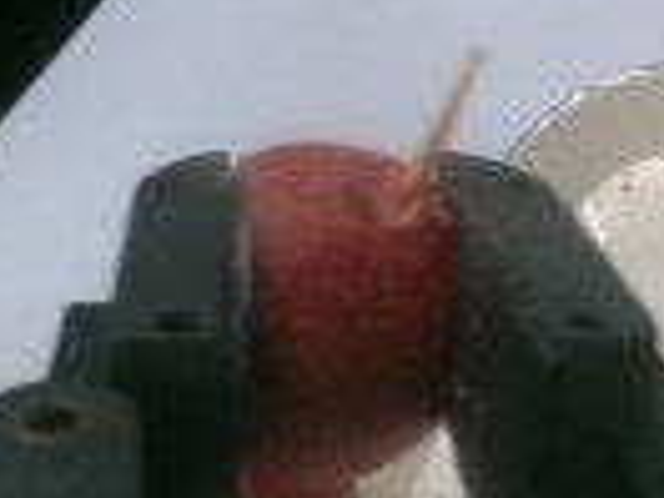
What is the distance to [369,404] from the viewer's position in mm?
92

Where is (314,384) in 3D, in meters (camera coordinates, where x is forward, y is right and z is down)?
(0.090, -0.002, 0.011)

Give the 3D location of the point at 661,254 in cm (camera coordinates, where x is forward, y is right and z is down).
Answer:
(20.9, 6.0, 0.1)

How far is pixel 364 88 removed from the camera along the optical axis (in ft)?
1.027

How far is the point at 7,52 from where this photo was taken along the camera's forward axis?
3.330 feet

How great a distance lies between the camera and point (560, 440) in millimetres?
78

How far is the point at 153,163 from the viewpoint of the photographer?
36.6 centimetres

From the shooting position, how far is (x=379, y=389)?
0.092m

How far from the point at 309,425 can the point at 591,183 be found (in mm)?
151

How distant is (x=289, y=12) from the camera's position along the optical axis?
1.220 ft

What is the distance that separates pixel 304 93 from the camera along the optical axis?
333mm

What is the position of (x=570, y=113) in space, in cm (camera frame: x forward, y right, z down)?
(22.5, 4.8, -2.8)

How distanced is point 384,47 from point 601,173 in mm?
110

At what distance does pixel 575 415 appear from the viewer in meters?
0.077
